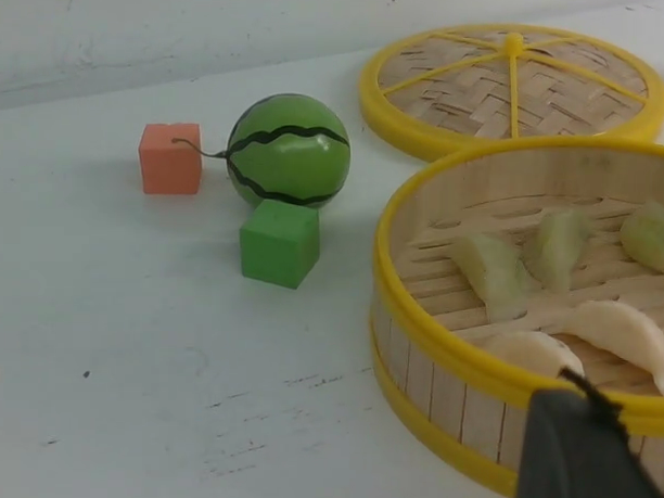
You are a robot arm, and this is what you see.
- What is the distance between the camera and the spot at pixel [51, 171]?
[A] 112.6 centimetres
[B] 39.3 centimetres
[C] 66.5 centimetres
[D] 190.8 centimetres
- [C] 66.5 centimetres
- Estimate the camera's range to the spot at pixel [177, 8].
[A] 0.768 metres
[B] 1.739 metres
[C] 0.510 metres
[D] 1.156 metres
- [A] 0.768 metres
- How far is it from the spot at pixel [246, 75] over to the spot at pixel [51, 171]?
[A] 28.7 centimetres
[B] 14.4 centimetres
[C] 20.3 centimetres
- [C] 20.3 centimetres
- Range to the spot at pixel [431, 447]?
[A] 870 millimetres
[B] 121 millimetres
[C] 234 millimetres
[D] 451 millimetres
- [D] 451 millimetres
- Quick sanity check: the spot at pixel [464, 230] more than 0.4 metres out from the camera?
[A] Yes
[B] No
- [A] Yes
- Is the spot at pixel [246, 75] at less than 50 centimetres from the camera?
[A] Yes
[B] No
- [B] No
